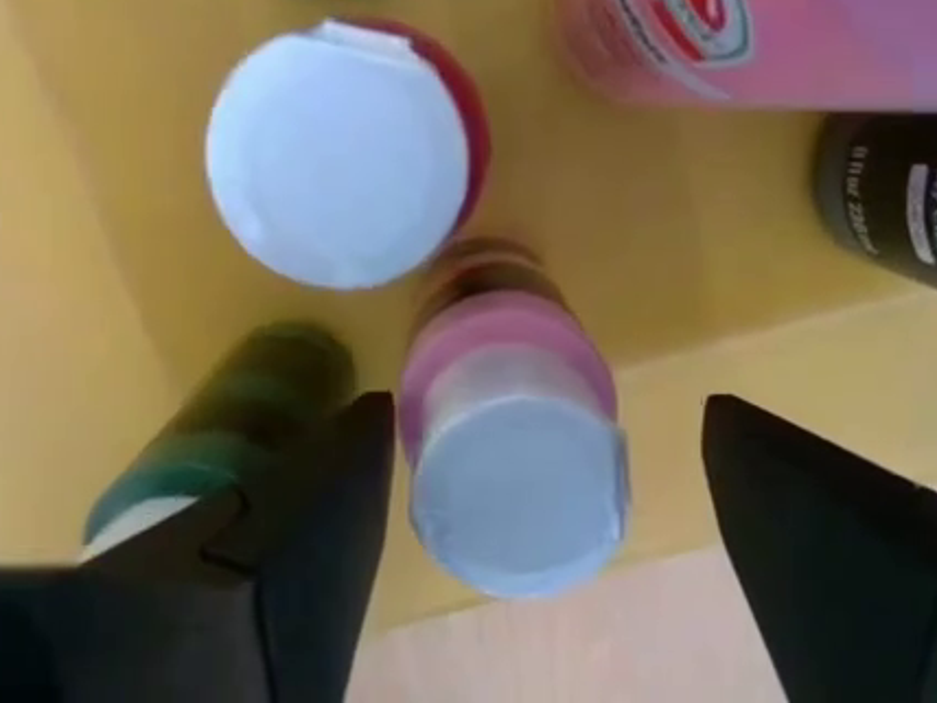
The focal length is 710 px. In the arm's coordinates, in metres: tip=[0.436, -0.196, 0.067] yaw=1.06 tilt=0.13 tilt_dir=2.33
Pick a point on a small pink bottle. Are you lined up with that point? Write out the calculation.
Small pink bottle: pixel (515, 461)
Spot straight below the gripper: (558, 423)
Gap right in the picture ≈ -0.009 m
Gap up in the picture ≈ 0.006 m (as if seen from straight overhead; perspective puts the point's pixel below the landing spot)
Picture right, in the arm's axes = (cos(yaw), sin(yaw)) = (cos(1.06), sin(1.06)) = (0.489, 0.872)
Picture up, in the arm's axes = (-sin(yaw), cos(yaw)) = (-0.872, 0.489)
Move = gap right × picture right + gap up × picture up = -0.009 × (0.489, 0.872) + 0.006 × (-0.872, 0.489) = (-0.010, -0.005) m
New position = tip + move = (0.436, -0.196) + (-0.010, -0.005) = (0.426, -0.201) m
Length of the move = √((-0.010)² + (-0.005)²) = 0.011 m
Lined up (within 0.02 m)? 0.011 < 0.02, so yes
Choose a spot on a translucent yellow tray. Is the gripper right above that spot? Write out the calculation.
Translucent yellow tray: pixel (58, 244)
Spot straight below the gripper: (558, 423)
Gap right in the picture ≈ -0.114 m
Gap up in the picture ≈ 0.016 m
Picture right, in the arm's axes = (cos(yaw), sin(yaw)) = (cos(1.06), sin(1.06)) = (0.489, 0.872)
Picture up, in the arm's axes = (-sin(yaw), cos(yaw)) = (-0.872, 0.489)
Move = gap right × picture right + gap up × picture up = -0.114 × (0.489, 0.872) + 0.016 × (-0.872, 0.489) = (-0.070, -0.092) m
New position = tip + move = (0.436, -0.196) + (-0.070, -0.092) = (0.366, -0.288) m
Length of the move = √((-0.070)² + (-0.092)²) = 0.116 m
Lined up (within 0.02 m)? 0.116 ≥ 0.02, so no
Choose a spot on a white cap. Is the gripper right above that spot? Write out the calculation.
White cap: pixel (340, 152)
Spot straight below the gripper: (558, 423)
Gap right in the picture ≈ -0.027 m
Gap up in the picture ≈ 0.041 m
Picture right, in the arm's axes = (cos(yaw), sin(yaw)) = (cos(1.06), sin(1.06)) = (0.489, 0.872)
Picture up, in the arm's axes = (-sin(yaw), cos(yaw)) = (-0.872, 0.489)
Move = gap right × picture right + gap up × picture up = -0.027 × (0.489, 0.872) + 0.041 × (-0.872, 0.489) = (-0.049, -0.003) m
New position = tip + move = (0.436, -0.196) + (-0.049, -0.003) = (0.387, -0.199) m
Length of the move = √((-0.049)² + (-0.003)²) = 0.049 m
Lined up (within 0.02 m)? 0.049 ≥ 0.02, so no
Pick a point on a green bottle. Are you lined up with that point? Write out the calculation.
Green bottle: pixel (220, 441)
Spot straight below the gripper: (558, 423)
Gap right in the picture ≈ -0.056 m
Gap up in the picture ≈ -0.007 m
Picture right, in the arm's axes = (cos(yaw), sin(yaw)) = (cos(1.06), sin(1.06)) = (0.489, 0.872)
Picture up, in the arm's axes = (-sin(yaw), cos(yaw)) = (-0.872, 0.489)
Move = gap right × picture right + gap up × picture up = -0.056 × (0.489, 0.872) + (-0.007) × (-0.872, 0.489) = (-0.021, -0.052) m
New position = tip + move = (0.436, -0.196) + (-0.021, -0.052) = (0.415, -0.248) m
Length of the move = √((-0.021)² + (-0.052)²) = 0.056 m
Lined up (within 0.02 m)? 0.056 ≥ 0.02, so no
